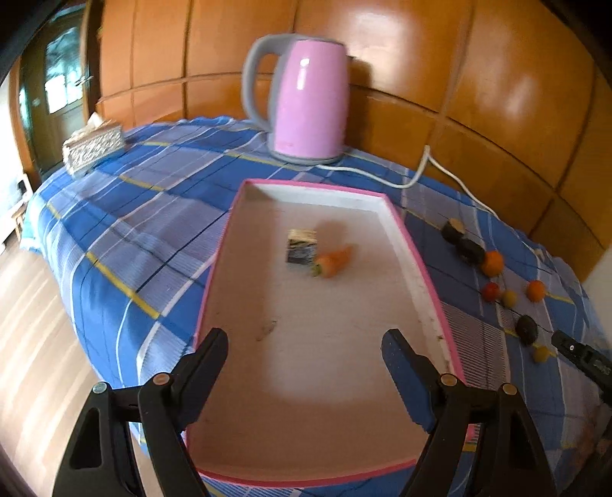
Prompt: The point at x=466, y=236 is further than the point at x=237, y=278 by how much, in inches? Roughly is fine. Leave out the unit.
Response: 5

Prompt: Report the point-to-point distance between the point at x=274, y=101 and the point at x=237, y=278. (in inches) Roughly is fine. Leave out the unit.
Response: 12

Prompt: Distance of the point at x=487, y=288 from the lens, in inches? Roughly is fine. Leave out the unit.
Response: 9

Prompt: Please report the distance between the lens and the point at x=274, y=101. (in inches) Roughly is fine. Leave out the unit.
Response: 13

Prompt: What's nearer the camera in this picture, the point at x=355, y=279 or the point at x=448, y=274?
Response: point at x=355, y=279

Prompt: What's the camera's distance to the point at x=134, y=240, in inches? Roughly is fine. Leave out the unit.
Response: 9

